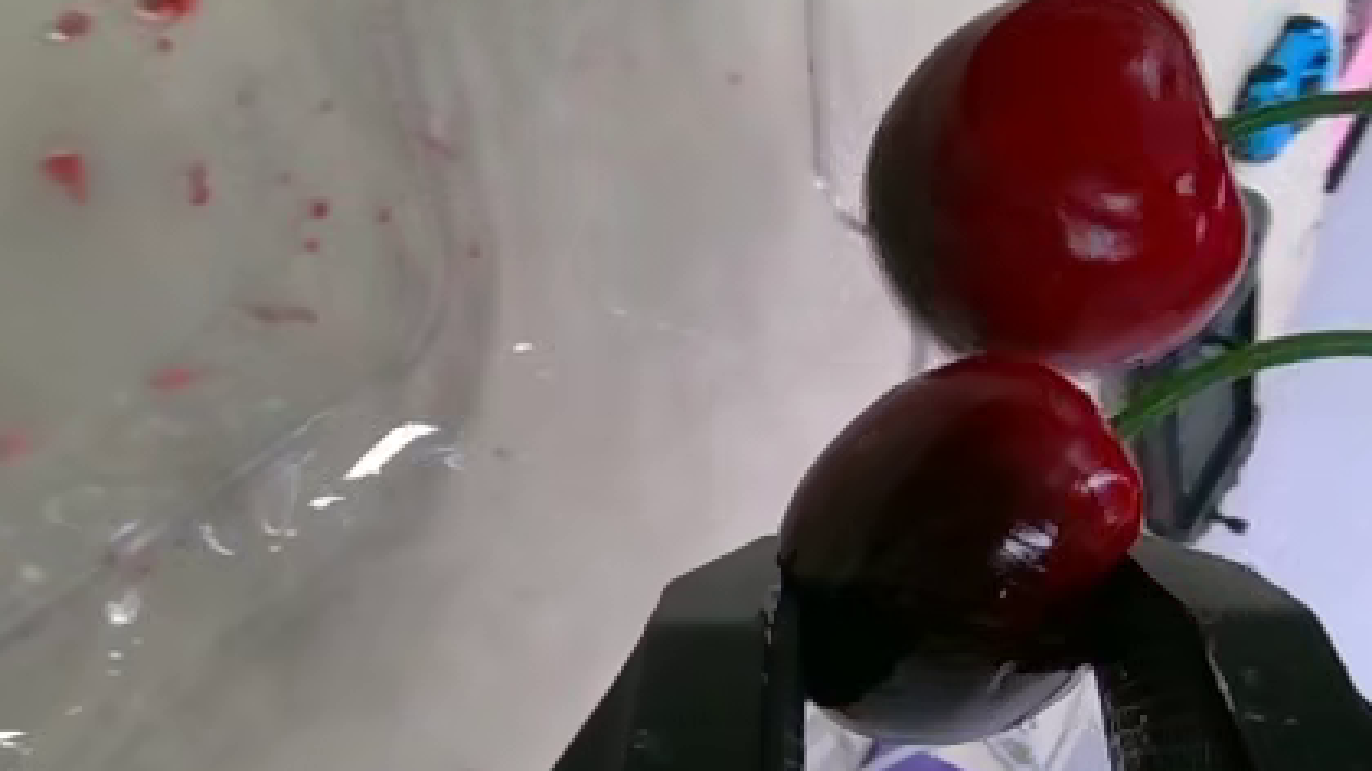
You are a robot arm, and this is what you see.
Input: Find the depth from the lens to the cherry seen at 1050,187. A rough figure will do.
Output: 9 centimeters
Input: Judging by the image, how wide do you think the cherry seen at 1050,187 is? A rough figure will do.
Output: 3 centimeters
